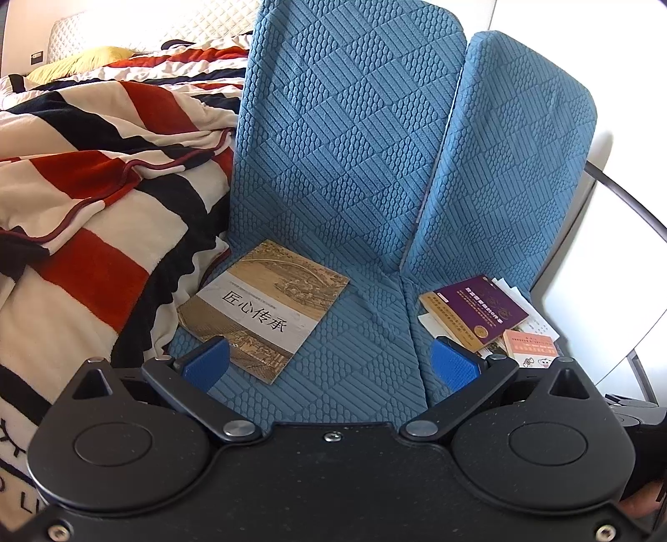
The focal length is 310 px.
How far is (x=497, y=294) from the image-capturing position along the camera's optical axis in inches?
25.61

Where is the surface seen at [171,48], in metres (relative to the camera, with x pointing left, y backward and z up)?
(0.806, -1.120, 1.064)

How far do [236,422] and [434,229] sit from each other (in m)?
0.570

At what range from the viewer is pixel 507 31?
1.028 m

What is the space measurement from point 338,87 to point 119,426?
54.7 centimetres

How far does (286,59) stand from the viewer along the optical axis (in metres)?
0.448

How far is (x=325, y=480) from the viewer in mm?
46

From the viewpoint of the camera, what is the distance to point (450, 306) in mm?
590

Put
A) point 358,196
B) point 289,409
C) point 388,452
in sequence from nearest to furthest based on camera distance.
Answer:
point 388,452, point 289,409, point 358,196

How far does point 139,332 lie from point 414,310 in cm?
47.1

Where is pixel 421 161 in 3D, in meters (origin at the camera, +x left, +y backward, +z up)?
(-0.162, -0.536, 0.184)

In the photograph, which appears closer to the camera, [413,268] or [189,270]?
[189,270]

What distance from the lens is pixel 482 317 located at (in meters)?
0.577

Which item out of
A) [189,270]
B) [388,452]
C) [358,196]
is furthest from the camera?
[358,196]

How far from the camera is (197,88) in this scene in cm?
75.4

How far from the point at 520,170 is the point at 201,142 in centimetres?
64.4

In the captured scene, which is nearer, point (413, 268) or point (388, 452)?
point (388, 452)

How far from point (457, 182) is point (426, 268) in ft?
0.639

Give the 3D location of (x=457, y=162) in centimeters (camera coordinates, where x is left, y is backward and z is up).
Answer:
(-22.4, -51.3, 18.1)

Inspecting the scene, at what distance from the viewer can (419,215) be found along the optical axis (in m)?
0.600

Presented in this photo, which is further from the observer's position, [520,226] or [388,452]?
[520,226]

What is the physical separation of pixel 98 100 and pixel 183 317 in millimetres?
456

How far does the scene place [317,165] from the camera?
1.817ft
